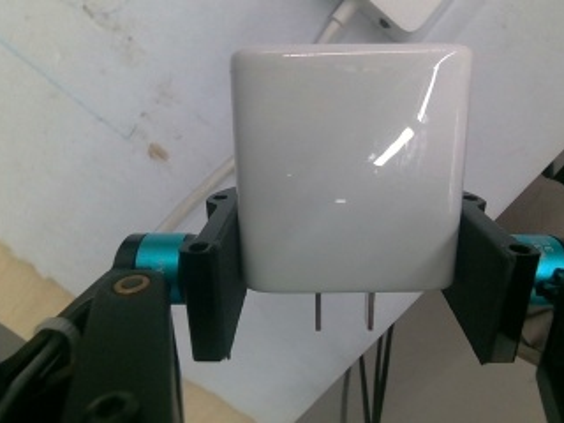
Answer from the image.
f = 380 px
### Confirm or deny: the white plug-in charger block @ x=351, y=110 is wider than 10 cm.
No.

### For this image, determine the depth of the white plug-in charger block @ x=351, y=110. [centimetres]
8.3 cm.

